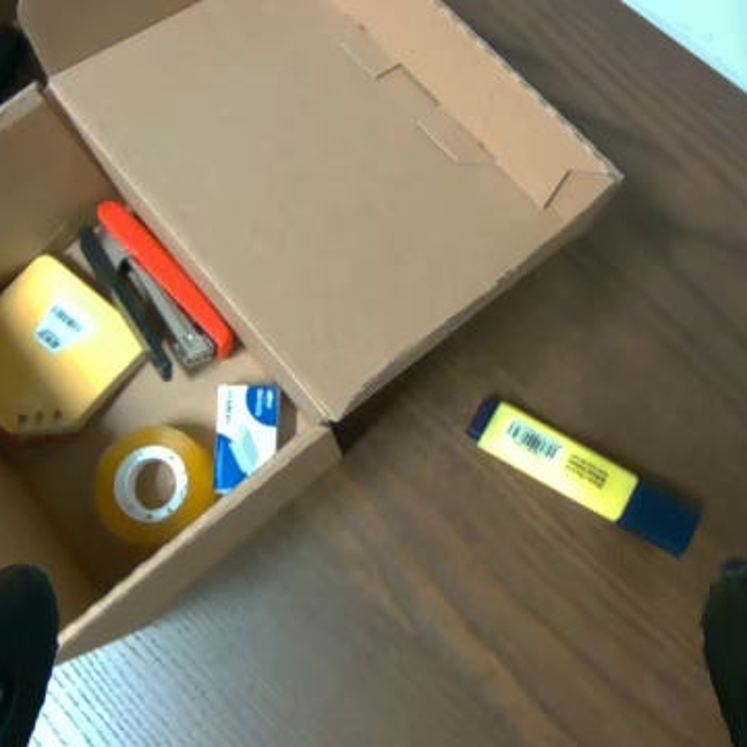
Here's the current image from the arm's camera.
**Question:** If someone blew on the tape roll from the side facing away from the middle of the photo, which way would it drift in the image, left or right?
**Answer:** right

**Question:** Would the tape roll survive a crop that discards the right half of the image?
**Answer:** yes

